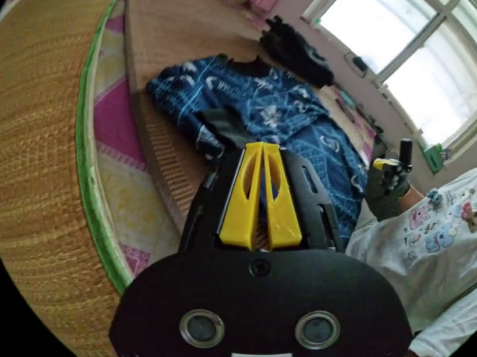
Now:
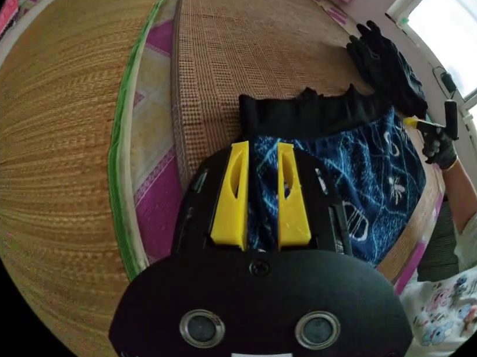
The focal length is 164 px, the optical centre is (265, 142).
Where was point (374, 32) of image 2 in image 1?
[278, 22]
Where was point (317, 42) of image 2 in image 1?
[233, 35]
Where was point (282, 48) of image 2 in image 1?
[203, 35]
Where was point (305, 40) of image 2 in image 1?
[223, 33]
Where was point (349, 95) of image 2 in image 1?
[255, 62]
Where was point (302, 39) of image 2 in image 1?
[220, 32]
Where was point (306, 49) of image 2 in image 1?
[222, 37]
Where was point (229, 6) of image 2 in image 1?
[164, 9]
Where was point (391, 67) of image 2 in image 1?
[292, 44]
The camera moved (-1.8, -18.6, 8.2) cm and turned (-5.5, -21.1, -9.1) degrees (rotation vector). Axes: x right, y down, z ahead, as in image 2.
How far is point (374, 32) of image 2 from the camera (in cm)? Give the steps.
In image 1: (278, 22)
Lens distortion: too large to triangulate
Estimated depth ≈ 41.0 cm
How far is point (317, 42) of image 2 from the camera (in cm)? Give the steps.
In image 1: (233, 35)
Lens distortion: too large to triangulate
Estimated depth ≈ 50.6 cm
